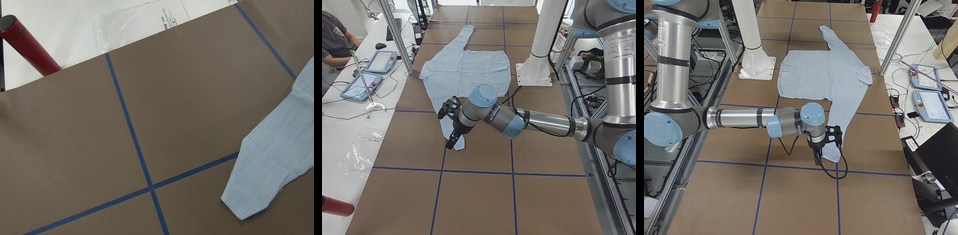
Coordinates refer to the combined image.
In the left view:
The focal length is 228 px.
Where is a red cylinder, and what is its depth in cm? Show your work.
Position in the image: (29, 46)
Edges: (19, 54), (35, 39)
Size in the image = sqrt((35 - 19)^2 + (54 - 39)^2) = 22 px
Physical size: about 5.5 cm
Distance from the camera = focal length * physical size / size in the image = 228 * 5.5 / 22 = 57.0 cm
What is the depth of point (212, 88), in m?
0.550
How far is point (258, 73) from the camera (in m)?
0.544
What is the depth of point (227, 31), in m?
0.611
